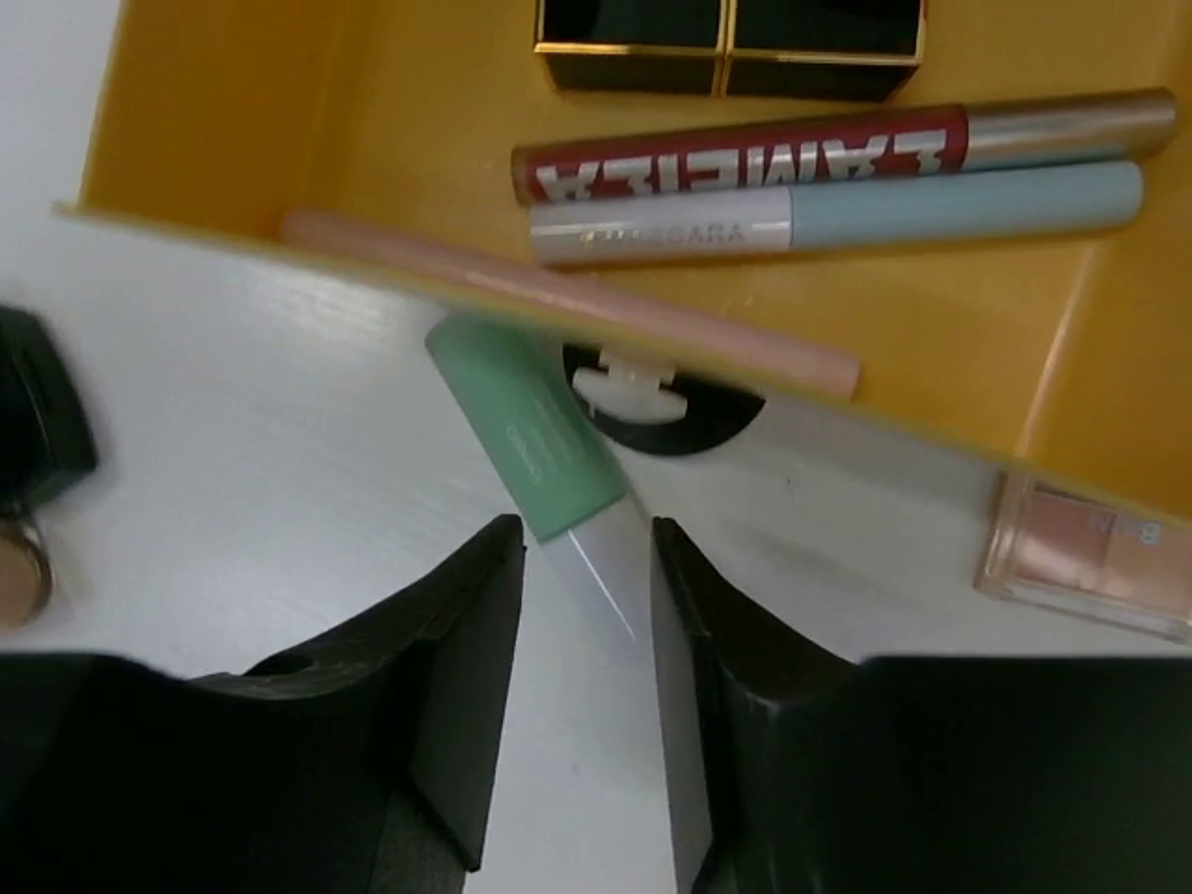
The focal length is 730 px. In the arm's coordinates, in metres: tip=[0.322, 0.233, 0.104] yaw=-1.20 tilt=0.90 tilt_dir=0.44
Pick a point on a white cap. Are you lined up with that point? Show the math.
White cap: pixel (598, 559)
Where the gripper would land if lowered straight down: (615, 511)
Gap right in the image ≈ -0.007 m
Gap up in the image ≈ -0.016 m
Image right, in the arm's axes = (cos(yaw), sin(yaw)) = (cos(-1.20), sin(-1.20)) = (0.362, -0.932)
Image up, in the arm's axes = (-sin(yaw), cos(yaw)) = (0.932, 0.362)
Move = gap right × image right + gap up × image up = -0.007 × (0.362, -0.932) + (-0.016) × (0.932, 0.362) = (-0.017, 0.001) m
Goal = tip + move = (0.322, 0.233) + (-0.017, 0.001) = (0.305, 0.234) m
Length of the move = √((-0.017)² + 0.001²) = 0.017 m
Lined up (within 0.02 m)? 0.017 < 0.02, so yes
